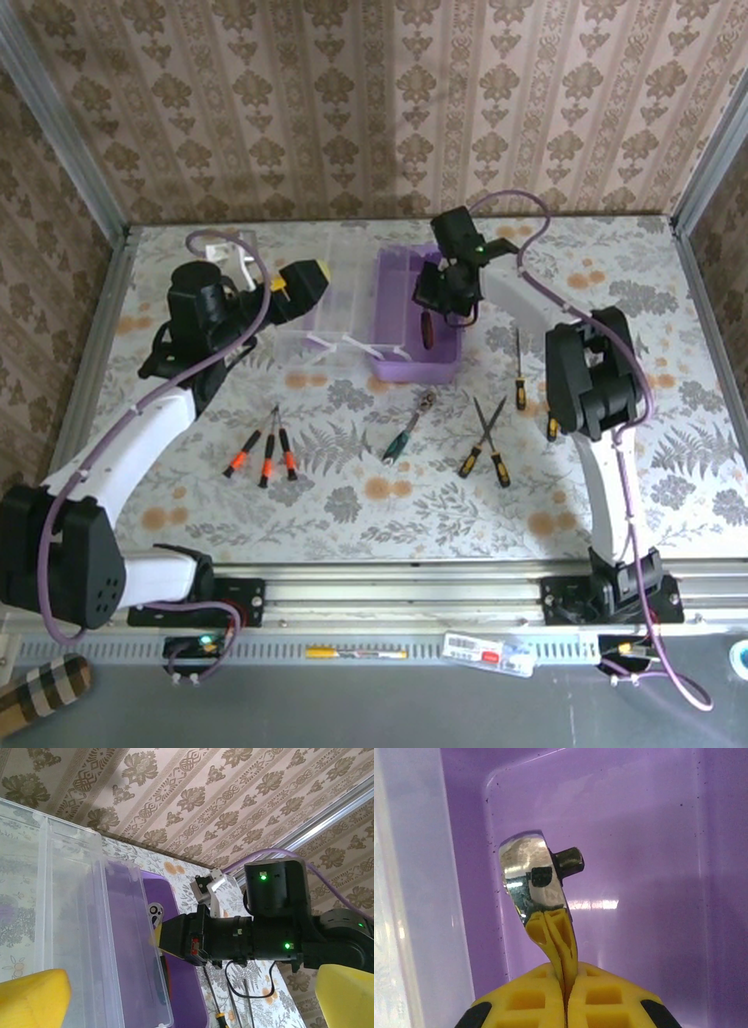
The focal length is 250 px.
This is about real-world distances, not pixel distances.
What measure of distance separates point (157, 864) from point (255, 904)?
0.35 m

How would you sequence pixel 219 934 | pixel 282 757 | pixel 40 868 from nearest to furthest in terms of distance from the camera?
pixel 40 868, pixel 219 934, pixel 282 757

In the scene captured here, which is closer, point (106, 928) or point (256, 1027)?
point (106, 928)

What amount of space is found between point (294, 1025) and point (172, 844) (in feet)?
1.88

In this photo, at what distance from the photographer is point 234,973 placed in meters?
0.58

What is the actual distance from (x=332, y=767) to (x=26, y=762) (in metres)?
0.65

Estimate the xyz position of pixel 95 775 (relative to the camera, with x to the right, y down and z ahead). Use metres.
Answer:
(-0.159, -0.196, 0.428)

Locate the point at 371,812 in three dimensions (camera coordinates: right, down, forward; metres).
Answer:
(0.518, -0.211, 0.684)

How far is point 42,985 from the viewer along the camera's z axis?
3.13 inches

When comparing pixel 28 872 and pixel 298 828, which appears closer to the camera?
pixel 28 872

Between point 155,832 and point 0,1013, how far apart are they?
0.56 meters

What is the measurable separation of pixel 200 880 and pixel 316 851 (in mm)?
573

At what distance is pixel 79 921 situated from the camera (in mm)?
246

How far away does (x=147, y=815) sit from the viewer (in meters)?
0.55

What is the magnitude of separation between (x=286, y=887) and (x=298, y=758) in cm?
41.4

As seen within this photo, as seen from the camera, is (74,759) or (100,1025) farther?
(74,759)

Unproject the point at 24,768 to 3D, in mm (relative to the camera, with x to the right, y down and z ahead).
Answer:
(-252, -185, 381)

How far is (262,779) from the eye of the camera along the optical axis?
56.2 centimetres

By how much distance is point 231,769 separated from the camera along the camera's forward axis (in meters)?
0.51

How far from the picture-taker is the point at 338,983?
0.08m

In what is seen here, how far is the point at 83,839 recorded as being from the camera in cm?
29.6

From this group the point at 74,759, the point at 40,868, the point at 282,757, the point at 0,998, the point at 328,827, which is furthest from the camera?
the point at 328,827

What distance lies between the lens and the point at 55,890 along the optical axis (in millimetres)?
244
